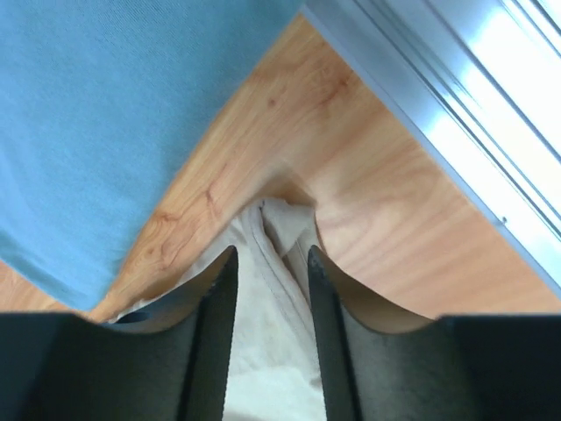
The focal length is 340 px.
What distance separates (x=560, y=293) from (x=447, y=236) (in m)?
0.05

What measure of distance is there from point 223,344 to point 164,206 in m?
0.12

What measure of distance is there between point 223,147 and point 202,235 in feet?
0.20

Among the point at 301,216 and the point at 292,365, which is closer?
the point at 301,216

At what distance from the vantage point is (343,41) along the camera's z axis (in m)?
0.13

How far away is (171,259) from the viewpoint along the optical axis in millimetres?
229

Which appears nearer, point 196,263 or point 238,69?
point 238,69

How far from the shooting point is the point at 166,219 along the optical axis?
213 millimetres

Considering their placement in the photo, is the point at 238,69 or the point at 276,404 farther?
the point at 276,404

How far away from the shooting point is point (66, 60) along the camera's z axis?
0.15 meters

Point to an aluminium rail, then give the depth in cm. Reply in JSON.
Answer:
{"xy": [456, 105], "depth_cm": 12.5}

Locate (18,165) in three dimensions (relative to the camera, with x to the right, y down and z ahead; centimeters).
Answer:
(-15.2, -2.6, 19.8)

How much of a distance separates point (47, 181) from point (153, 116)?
0.09m

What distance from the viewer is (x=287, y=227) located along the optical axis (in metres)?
0.17

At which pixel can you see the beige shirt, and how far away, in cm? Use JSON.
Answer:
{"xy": [263, 351], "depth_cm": 21.9}

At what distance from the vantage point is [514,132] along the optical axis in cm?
12.2

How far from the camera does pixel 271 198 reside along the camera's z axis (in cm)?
17.5

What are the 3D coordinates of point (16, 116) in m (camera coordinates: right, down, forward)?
(-0.143, -0.051, 0.184)

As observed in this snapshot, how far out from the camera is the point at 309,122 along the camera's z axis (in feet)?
0.49
